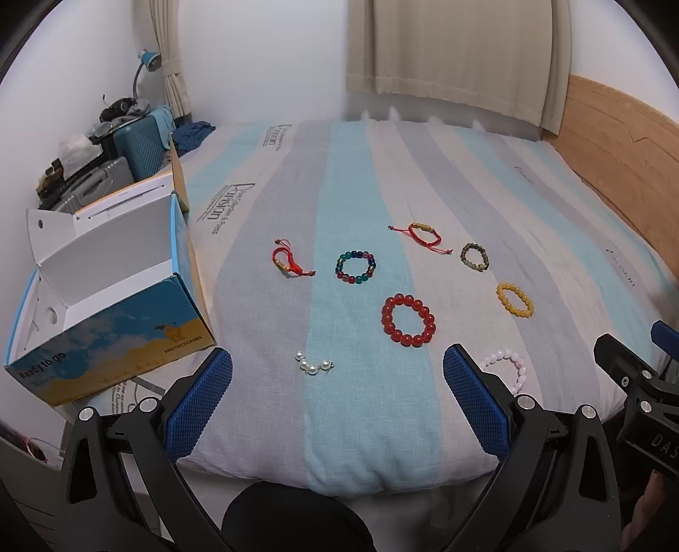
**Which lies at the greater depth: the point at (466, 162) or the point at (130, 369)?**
the point at (466, 162)

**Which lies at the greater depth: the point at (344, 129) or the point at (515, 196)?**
the point at (344, 129)

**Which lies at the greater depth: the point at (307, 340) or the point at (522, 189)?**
the point at (522, 189)

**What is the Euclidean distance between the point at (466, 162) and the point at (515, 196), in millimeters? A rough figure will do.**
260 millimeters

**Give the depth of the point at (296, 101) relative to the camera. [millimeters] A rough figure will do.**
1073 millimeters

